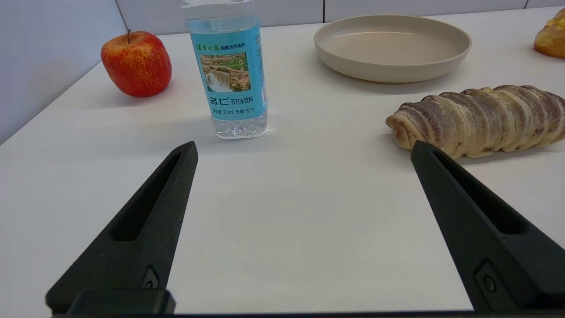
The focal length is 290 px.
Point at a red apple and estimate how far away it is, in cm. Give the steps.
Position in the image: (137, 63)
Opposite edges: (123, 34), (154, 94)
Apparent size = √((154 - 123)² + (94 - 34)²) = 68 px
True size ≈ 8.4 cm
Distance from the camera = focal length × true size / apparent size = 290 × 8.4 / 68 = 35.8 cm
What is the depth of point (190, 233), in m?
0.21
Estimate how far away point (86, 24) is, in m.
0.47
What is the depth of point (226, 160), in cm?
27.4
